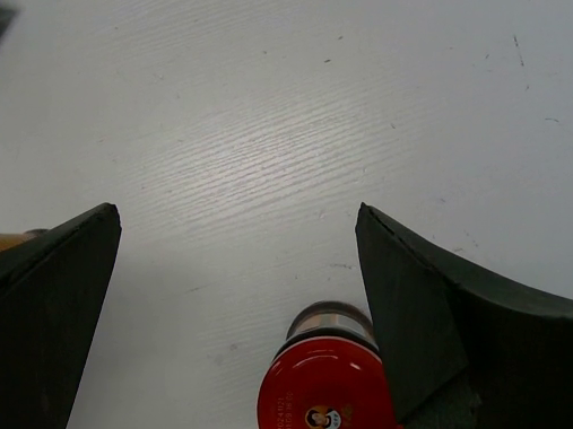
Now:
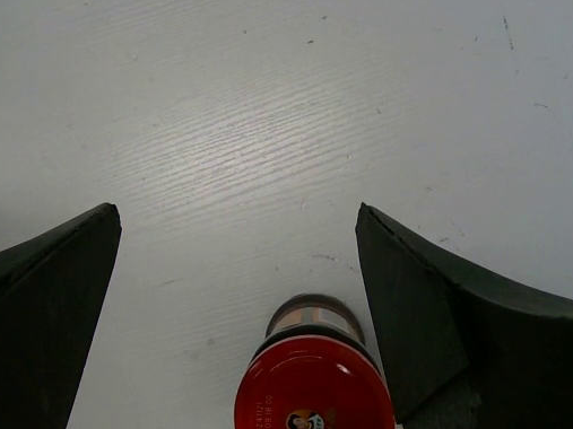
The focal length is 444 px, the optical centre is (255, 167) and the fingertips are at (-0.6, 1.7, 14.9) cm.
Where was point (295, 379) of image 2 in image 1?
[314, 376]
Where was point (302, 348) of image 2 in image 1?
[320, 348]
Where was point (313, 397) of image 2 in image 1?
[330, 394]
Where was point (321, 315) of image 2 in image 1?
[338, 320]
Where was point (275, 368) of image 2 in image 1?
[295, 367]
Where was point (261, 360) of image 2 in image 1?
[282, 360]
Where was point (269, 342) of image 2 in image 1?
[289, 343]
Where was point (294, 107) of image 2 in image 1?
[312, 123]
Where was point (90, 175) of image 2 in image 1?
[120, 188]
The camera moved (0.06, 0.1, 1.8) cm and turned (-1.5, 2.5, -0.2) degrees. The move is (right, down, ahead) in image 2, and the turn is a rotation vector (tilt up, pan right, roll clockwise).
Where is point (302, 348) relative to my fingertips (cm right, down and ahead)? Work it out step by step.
Same point in image 1: (320, 348)
Lens distortion: small
With the camera's turn undone = (320, 348) rotated by (1.5, -2.5, 0.2) degrees = (299, 334)
Disparity in y = 334 - 348 = -14 px
Pixels from centre = 334 - 167 = 167 px
Depth = (focal length * move down - pixels from centre * move ahead) / disparity = (444 * 0.1 - 167 * 1.8) / (-14) = (44.4 - 300.6) / (-14) = -256.2 / (-14) = 18.3 cm
Right of the camera = (x - centre x) * depth / focal length = (302 - 255) * 18.3 / 444 = 1.9 cm
Down from the camera = (y - centre y) * depth / focal length = (348 - 167) * 18.3 / 444 = 7.5 cm
Offset = (right, down, depth) - fingertips = (1.9, 7.5, 18.3) - (-0.6, 1.7, 14.9) = (2.5, 5.8, 3.4) cm
Between the fingers? no
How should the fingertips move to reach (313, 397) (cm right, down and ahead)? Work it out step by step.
Same point in image 1: (330, 394)
Lens distortion: small
With the camera's turn undone = (330, 394) rotated by (1.5, -2.5, 0.2) degrees = (309, 378)
Disparity in y = 378 - 397 = -19 px
Pixels from centre = 378 - 167 = 211 px
Depth = (focal length * move down - pixels from centre * move ahead) / disparity = (444 * 0.1 - 211 * 1.8) / (-19) = (44.4 - 379.8) / (-19) = -335.4 / (-19) = 17.7 cm
Right of the camera = (x - centre x) * depth / focal length = (313 - 255) * 17.7 / 444 = 2.3 cm
Down from the camera = (y - centre y) * depth / focal length = (397 - 167) * 17.7 / 444 = 9.2 cm
Offset = (right, down, depth) - fingertips = (2.3, 9.2, 17.7) - (-0.6, 1.7, 14.9) = (2.9, 7.5, 2.8) cm
Between the fingers? no
